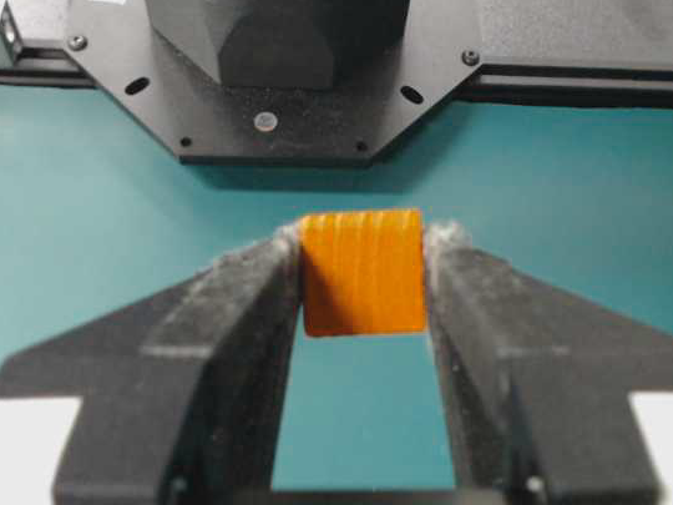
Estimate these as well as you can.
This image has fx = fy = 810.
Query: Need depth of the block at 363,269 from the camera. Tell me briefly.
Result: The estimated depth of the block at 363,269 from the camera is 14.2 cm.
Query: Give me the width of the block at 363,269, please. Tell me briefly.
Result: Width-wise, the block at 363,269 comes in at 2.1 cm.
